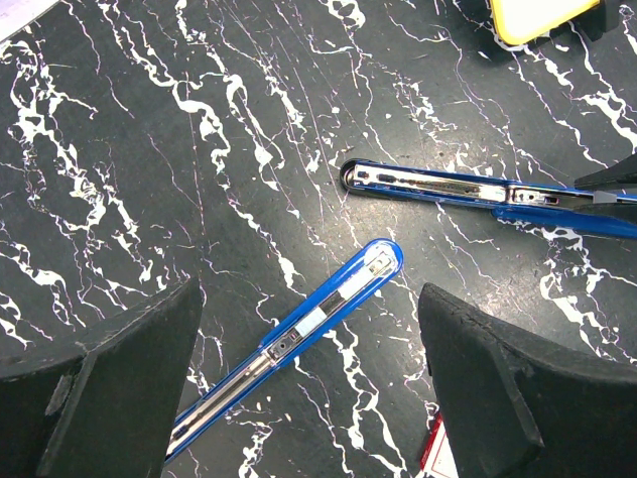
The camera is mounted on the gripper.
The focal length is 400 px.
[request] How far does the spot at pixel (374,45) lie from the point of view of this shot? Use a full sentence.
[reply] Seen from the camera, the spot at pixel (374,45) lies at a depth of 369mm.
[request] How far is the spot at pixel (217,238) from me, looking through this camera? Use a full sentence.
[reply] The camera is separated from the spot at pixel (217,238) by 371mm.
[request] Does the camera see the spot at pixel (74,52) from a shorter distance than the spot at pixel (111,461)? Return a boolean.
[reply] False
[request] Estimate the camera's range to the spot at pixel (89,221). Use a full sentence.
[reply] From where the picture was taken, the spot at pixel (89,221) is about 381mm away.
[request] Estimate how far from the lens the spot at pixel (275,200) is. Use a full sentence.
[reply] The distance between the camera and the spot at pixel (275,200) comes out to 369mm.
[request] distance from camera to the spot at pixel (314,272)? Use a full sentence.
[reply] The spot at pixel (314,272) lies at roughly 363mm from the camera.
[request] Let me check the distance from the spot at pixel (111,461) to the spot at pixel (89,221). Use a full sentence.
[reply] In the real scene, the spot at pixel (111,461) and the spot at pixel (89,221) are separated by 354mm, point to point.
